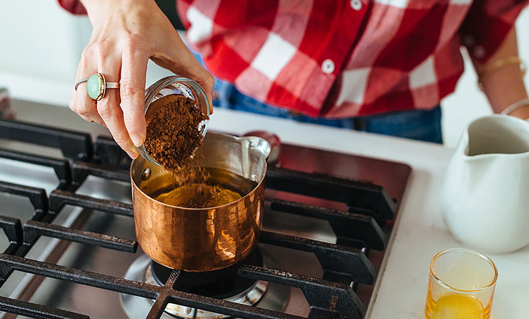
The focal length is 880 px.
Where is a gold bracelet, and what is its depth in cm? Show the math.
Pixel: (499, 65)
Edges: (478, 75), (521, 60)
Size in pixels = sqrt((521 - 478)^2 + (75 - 60)^2) = 46 px
Actual size: about 5.3 cm
Distance = focal length * actual size / size in pixels = 880 * 5.3 / 46 = 101.4 cm
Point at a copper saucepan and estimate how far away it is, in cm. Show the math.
Pixel: (208, 224)
Edges: (147, 254), (269, 152)
Size in pixels = sqrt((269 - 147)^2 + (254 - 152)^2) = 159 px
Actual size: about 11.9 cm
Distance = focal length * actual size / size in pixels = 880 * 11.9 / 159 = 65.9 cm
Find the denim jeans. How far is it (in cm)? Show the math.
Pixel: (371, 124)
Edges: (214, 97), (440, 130)
Size in pixels = sqrt((440 - 214)^2 + (130 - 97)^2) = 228 px
Actual size: about 27.1 cm
Distance = focal length * actual size / size in pixels = 880 * 27.1 / 228 = 104.6 cm
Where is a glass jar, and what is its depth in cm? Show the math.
Pixel: (178, 90)
Edges: (137, 148), (195, 81)
Size in pixels = sqrt((195 - 137)^2 + (148 - 81)^2) = 89 px
Actual size: about 7.1 cm
Distance = focal length * actual size / size in pixels = 880 * 7.1 / 89 = 70.2 cm
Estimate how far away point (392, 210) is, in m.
0.77
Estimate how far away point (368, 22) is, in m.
0.92
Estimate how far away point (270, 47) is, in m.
0.96
